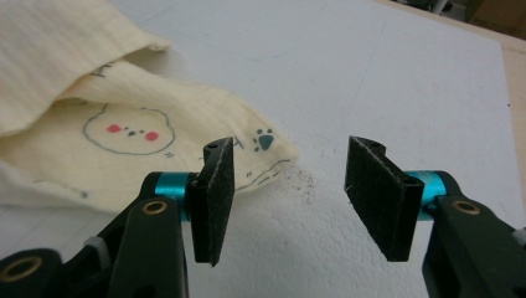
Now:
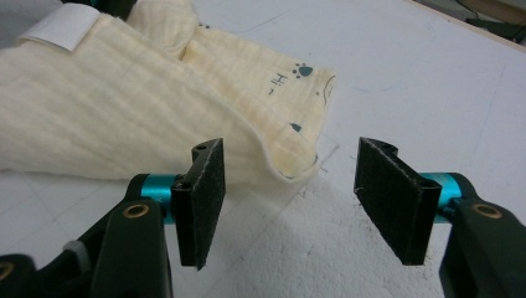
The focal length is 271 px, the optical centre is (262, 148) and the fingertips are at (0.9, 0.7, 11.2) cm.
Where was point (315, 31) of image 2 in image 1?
[212, 14]
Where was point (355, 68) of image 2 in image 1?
[250, 42]
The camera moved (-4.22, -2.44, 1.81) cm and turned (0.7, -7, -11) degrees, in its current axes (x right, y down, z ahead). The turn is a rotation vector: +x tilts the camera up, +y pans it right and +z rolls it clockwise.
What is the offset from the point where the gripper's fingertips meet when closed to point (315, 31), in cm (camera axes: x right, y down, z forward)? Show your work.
Same point in image 1: (212, 14)
Lens distortion: small
With the camera's turn undone = (212, 14) rotated by (-0.7, 7, 11) degrees = (271, 15)
Parallax in x = 271 - 315 = -44 px
Pixels from centre = 271 - 262 = 9 px
Depth = (focal length × move right - pixels from centre × move ahead) / parallax = (271 × (-4.22) - 9 × 1.81) / (-44) = (-1143.62 - 16.29) / (-44) = -1159.91 / (-44) = 26.4 cm
Right of the camera = (x - centre x) × depth / focal length = (315 - 262) × 26.4 / 271 = 5.2 cm
Down from the camera = (y - centre y) × depth / focal length = (31 - 148) × 26.4 / 271 = -11.4 cm
From the fingertips = (right, down, depth) - fingertips = (5.2, -11.4, 26.4) - (0.9, 0.7, 11.2) = (4.3, -12.1, 15.2) cm
Between the fingers? no
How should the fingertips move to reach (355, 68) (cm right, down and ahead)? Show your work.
Same point in image 1: (250, 42)
Lens distortion: small
With the camera's turn undone = (250, 42) rotated by (-0.7, 7, 11) degrees = (303, 48)
Parallax in x = 303 - 355 = -52 px
Pixels from centre = 303 - 262 = 41 px
Depth = (focal length × move right - pixels from centre × move ahead) / parallax = (271 × (-4.22) - 41 × 1.81) / (-52) = (-1143.62 - 74.21) / (-52) = -1217.83 / (-52) = 23.4 cm
Right of the camera = (x - centre x) × depth / focal length = (355 - 262) × 23.4 / 271 = 8.0 cm
Down from the camera = (y - centre y) × depth / focal length = (68 - 148) × 23.4 / 271 = -6.9 cm
From the fingertips = (right, down, depth) - fingertips = (8.0, -6.9, 23.4) - (0.9, 0.7, 11.2) = (7.1, -7.6, 12.2) cm
Between the fingers? no
